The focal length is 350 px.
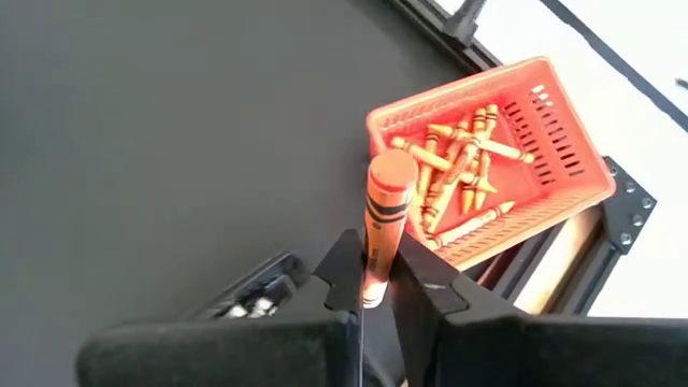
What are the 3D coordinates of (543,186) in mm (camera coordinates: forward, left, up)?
(291, -170, 5)

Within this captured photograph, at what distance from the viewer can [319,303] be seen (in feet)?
0.222

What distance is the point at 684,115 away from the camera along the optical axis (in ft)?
1.156

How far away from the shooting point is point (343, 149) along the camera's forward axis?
279 mm

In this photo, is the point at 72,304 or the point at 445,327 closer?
the point at 445,327

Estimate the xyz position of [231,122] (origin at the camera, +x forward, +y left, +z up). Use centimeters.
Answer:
(26.7, 8.3, 5.4)

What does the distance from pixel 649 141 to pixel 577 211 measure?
0.179m

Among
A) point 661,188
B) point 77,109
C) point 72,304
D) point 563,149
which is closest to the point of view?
point 72,304

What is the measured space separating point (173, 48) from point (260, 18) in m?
0.073

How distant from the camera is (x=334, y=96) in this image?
0.938 ft

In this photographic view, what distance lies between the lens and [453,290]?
0.240 feet

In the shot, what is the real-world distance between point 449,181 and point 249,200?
15.1 centimetres

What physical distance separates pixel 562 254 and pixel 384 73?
21.6 centimetres

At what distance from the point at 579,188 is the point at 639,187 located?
0.084 m

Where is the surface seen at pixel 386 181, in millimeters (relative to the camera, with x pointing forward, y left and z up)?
(74, -10, 2)

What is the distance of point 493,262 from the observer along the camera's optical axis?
0.283 meters

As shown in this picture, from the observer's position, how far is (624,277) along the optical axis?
302 millimetres

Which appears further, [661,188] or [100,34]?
[661,188]

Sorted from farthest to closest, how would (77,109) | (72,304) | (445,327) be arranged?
(77,109) → (72,304) → (445,327)

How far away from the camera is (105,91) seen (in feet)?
0.831

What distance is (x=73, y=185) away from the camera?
0.783 feet

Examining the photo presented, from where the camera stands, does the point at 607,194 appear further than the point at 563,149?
No

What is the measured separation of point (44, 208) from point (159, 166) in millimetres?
77
